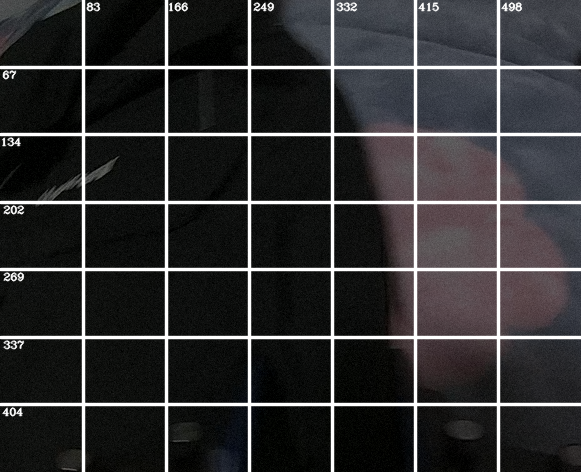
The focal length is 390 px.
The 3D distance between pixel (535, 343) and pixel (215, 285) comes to 12.8 centimeters.
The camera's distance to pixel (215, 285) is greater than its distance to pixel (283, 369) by 3.0 centimeters.
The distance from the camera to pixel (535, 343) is 11.6 centimeters.
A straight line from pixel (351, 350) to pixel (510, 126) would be 13.9 centimeters long.
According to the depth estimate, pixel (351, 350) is 12.2 centimeters from the camera.
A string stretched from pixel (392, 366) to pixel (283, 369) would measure 3.8 centimeters.
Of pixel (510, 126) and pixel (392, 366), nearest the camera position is pixel (392, 366).
